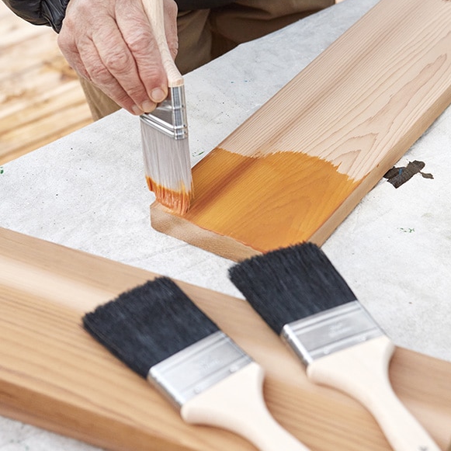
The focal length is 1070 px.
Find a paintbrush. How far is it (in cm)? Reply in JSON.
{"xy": [189, 361], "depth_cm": 62.8}
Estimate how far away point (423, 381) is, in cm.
64.6
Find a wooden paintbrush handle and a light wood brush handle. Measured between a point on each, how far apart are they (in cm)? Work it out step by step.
Wooden paintbrush handle: pixel (372, 391), depth ≈ 61.8 cm
Light wood brush handle: pixel (241, 411), depth ≈ 60.7 cm
Offset in the image plane ≈ 7.6 cm
Depth offset = 61.8 − 60.7 = 1.1 cm
Total distance = √(offset in the image plane² + depth offset²) = √(7.6² + 1.1²) = 7.7 cm
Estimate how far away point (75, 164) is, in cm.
91.9
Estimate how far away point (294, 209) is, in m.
0.805
